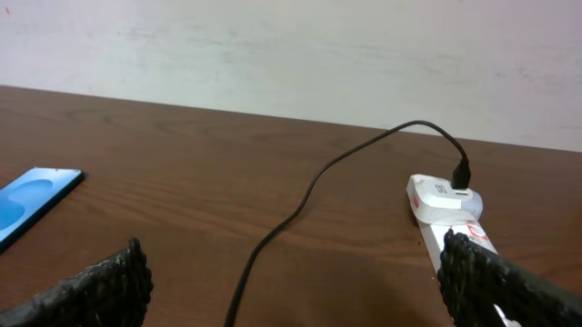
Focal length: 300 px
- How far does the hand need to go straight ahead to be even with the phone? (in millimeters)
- 236 mm
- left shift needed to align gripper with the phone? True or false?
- true
